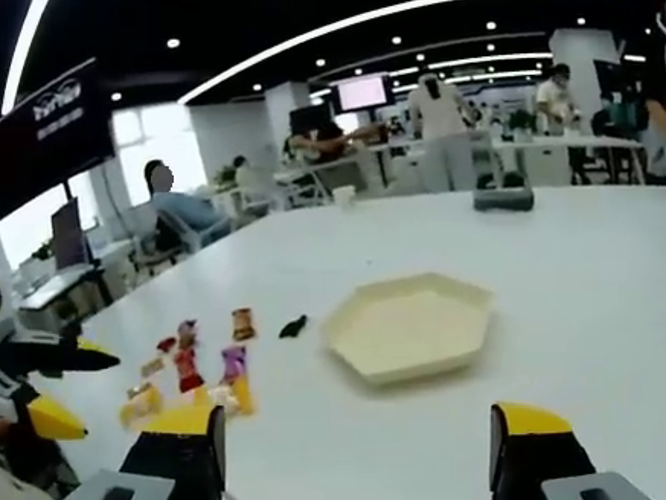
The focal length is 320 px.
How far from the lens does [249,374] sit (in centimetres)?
38.0

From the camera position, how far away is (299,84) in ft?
18.001

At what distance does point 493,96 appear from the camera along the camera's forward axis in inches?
190.79

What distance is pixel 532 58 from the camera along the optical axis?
4.343 metres

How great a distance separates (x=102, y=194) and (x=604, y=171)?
256.55 inches

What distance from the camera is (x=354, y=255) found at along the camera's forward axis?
69.4 centimetres

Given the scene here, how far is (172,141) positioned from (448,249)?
5555mm

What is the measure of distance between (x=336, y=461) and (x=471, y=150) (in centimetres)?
250.1

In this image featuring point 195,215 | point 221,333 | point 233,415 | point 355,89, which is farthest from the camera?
point 355,89

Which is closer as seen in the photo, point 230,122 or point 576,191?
point 576,191

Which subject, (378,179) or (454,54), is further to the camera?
(454,54)

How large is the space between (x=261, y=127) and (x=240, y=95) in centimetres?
82.2

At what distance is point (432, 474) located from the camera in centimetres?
19.7

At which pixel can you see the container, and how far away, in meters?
(407, 326), 0.394 meters

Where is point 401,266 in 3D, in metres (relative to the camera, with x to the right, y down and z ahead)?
(0.125, 0.029, 0.582)

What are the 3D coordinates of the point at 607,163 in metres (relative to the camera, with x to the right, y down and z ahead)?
(2.890, -0.959, 2.431)

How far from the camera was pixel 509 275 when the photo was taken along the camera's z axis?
45.2cm

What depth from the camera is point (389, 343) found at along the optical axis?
0.370 meters
